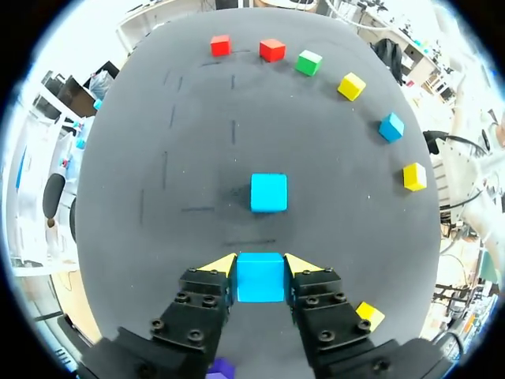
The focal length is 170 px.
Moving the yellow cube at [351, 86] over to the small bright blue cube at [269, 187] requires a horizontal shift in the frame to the left.
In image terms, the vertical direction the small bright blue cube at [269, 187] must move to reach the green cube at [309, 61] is up.
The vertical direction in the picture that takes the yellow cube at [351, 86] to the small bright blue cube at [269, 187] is down.
